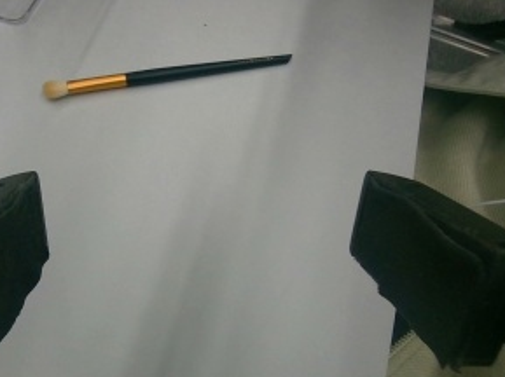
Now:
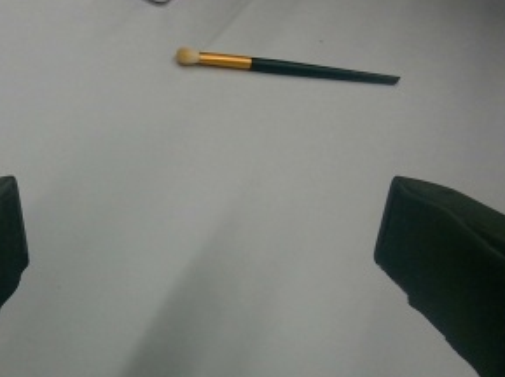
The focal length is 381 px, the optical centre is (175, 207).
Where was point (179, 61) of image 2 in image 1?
[48, 97]
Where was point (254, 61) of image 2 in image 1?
[129, 77]
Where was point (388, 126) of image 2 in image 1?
[282, 119]
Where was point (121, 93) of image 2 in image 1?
out of view
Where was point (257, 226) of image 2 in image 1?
[153, 275]
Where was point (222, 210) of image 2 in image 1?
[116, 266]
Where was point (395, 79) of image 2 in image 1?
[287, 58]
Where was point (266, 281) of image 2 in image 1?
[166, 333]
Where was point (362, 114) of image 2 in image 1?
[254, 110]
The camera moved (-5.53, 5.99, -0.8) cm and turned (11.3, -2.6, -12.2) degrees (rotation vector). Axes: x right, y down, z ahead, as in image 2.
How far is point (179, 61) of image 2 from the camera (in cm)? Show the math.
In image 1: (48, 97)
Lens distortion: small
With the camera's turn undone = (48, 97) rotated by (-11.3, 2.6, 12.2) degrees = (89, 154)
Parallax in y = 154 − 61 = 93 px
Pixels from centre = 154 − 207 = -53 px
Depth = (focal length × move down − pixels from centre × move ahead) ÷ parallax = (381 × 5.99 − (-53) × (-0.8)) ÷ 93 = (2282.19 − 42.4) ÷ 93 = 2239.79 ÷ 93 = 24.1 cm
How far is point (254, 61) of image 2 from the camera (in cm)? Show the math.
In image 1: (129, 77)
Lens distortion: small
With the camera's turn undone = (129, 77) rotated by (-11.3, 2.6, 12.2) degrees = (167, 152)
Parallax in y = 152 − 61 = 91 px
Pixels from centre = 152 − 207 = -55 px
Depth = (focal length × move down − pixels from centre × move ahead) ÷ parallax = (381 × 5.99 − (-55) × (-0.8)) ÷ 91 = (2282.19 − 44) ÷ 91 = 2238.19 ÷ 91 = 24.6 cm
